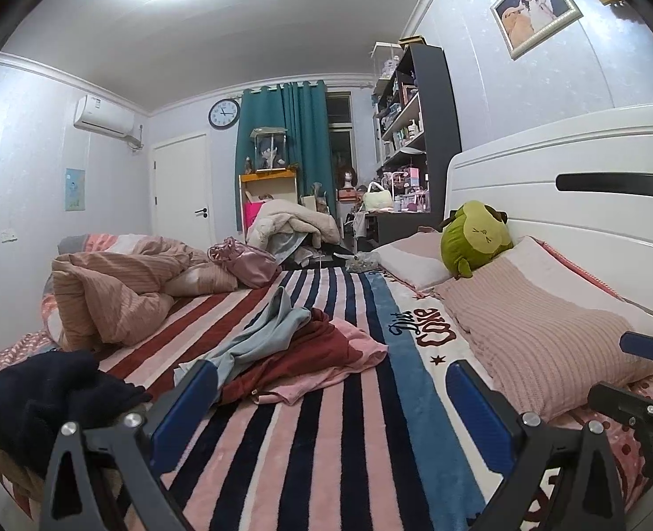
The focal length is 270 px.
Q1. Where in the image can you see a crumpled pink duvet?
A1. <113, 290>

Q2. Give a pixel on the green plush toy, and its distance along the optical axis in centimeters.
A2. <475, 236>, 76.6 centimeters

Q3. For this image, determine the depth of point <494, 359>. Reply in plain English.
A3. Along the camera's viewing axis, point <494, 359> is 38.3 centimeters out.

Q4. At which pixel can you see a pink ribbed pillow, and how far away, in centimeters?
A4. <537, 334>, 34.3 centimeters

